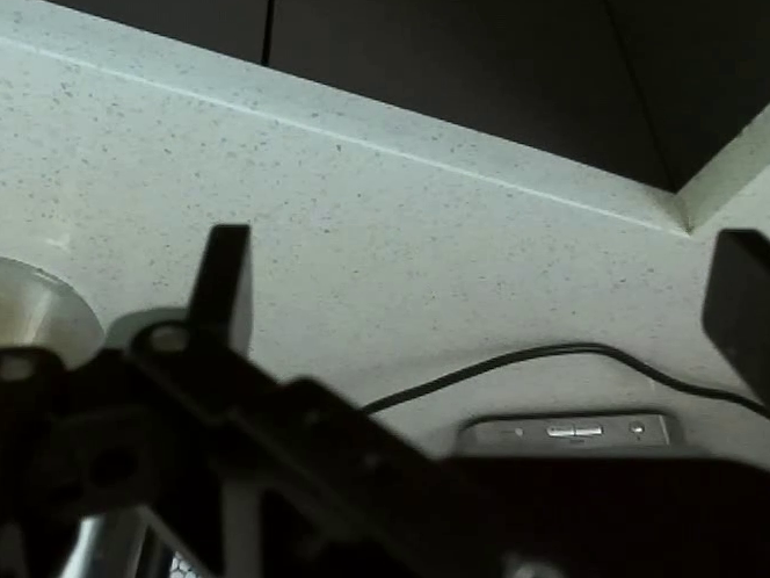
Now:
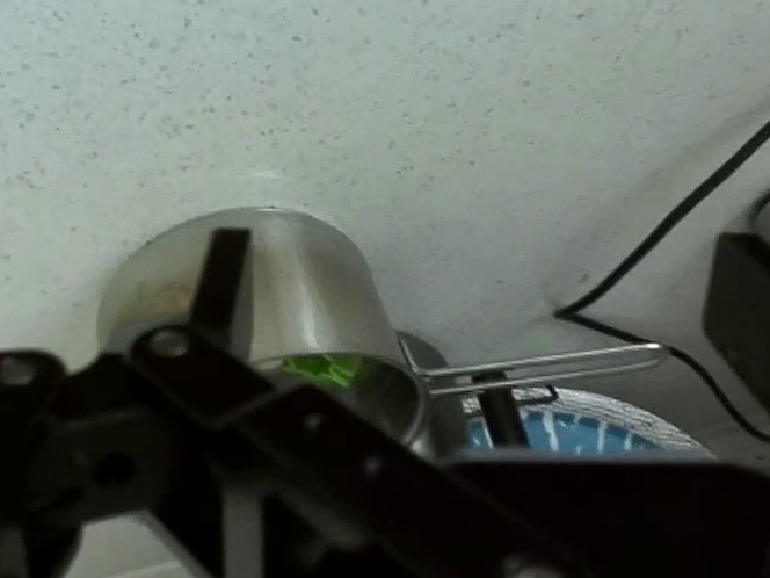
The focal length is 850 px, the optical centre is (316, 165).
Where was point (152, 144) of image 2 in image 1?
out of view
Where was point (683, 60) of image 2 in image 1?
[411, 293]
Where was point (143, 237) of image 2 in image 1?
out of view
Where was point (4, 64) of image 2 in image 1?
out of view
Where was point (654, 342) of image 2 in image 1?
hidden
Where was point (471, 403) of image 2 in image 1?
hidden
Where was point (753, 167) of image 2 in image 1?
[466, 393]
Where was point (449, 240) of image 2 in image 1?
hidden
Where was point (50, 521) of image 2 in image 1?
on the gripper
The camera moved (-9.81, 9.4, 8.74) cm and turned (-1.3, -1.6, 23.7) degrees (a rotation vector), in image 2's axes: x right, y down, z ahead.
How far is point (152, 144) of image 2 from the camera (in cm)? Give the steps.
In image 1: out of view, so can't triangulate
Estimated depth: about 40.8 cm
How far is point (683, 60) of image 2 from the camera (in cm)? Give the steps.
In image 1: (411, 293)
Lens distortion: small
With the camera's turn undone = (411, 293) rotated by (1.3, 1.6, -23.7) degrees = (474, 221)
Disparity in x = 474 - 683 = -209 px
Pixels from centre = 474 - 316 = 158 px
Depth = (focal length * move right - pixels from centre * move ahead) / disparity = (850 * (-9.81) - 158 * 8.74) / (-209) = (-8338.5 - 1380.92) / (-209) = -9719.42 / (-209) = 46.5 cm
